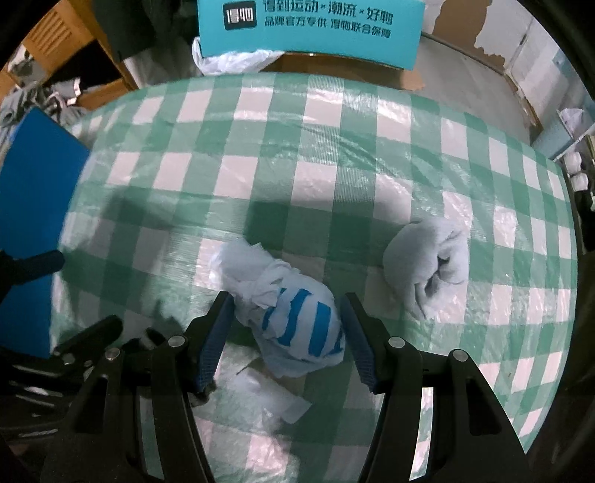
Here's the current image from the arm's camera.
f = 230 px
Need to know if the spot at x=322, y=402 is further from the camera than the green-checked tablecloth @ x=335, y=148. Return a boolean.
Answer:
False
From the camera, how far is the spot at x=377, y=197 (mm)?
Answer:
156 millimeters.
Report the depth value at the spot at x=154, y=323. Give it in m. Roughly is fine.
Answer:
0.15 meters.
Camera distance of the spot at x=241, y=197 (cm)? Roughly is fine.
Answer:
16 centimeters.
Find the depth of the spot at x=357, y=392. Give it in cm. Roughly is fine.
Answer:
13 centimeters.
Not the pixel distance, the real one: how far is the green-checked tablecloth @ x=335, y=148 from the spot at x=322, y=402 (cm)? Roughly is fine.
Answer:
19 centimeters.
